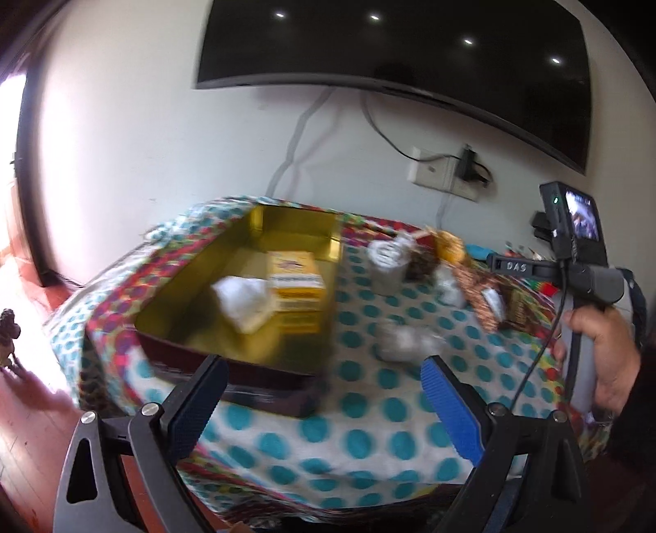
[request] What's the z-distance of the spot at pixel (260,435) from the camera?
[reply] About 15.3 cm from the camera.
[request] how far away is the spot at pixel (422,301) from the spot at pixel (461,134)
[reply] Around 42.0 cm.
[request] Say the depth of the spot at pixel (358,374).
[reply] That's 21.0 cm.
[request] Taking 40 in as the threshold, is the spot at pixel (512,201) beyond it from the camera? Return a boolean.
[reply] false
